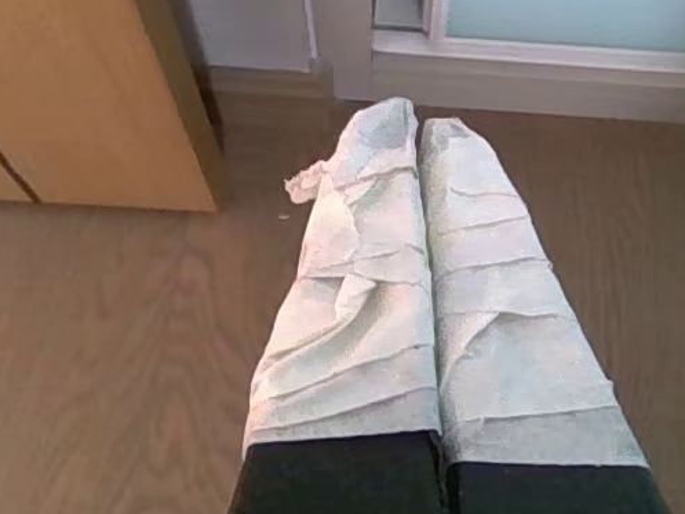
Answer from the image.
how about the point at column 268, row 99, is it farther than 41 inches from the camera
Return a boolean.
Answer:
False
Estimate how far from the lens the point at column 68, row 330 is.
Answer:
The depth is 27.2 inches.
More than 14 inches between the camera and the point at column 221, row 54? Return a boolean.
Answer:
True
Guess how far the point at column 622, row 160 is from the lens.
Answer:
29.8 inches, roughly.
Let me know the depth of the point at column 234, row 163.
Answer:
I'd say 29.3 inches.
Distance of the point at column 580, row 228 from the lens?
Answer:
I'd estimate 29.0 inches.
